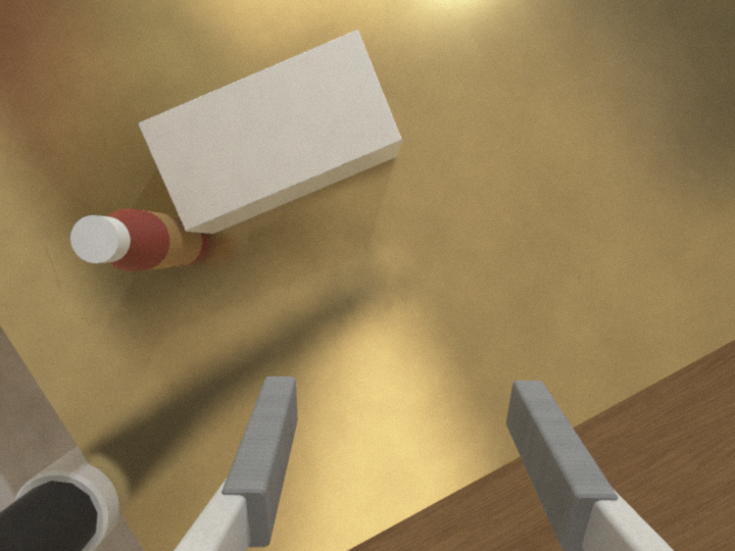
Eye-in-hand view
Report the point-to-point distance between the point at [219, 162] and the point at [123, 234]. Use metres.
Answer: 0.09
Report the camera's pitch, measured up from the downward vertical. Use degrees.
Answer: 4
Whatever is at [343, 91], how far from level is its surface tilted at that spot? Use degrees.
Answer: 0
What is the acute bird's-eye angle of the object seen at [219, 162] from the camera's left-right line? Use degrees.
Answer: 23
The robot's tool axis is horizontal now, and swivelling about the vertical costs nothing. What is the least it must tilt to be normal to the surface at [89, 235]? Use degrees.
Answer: 90
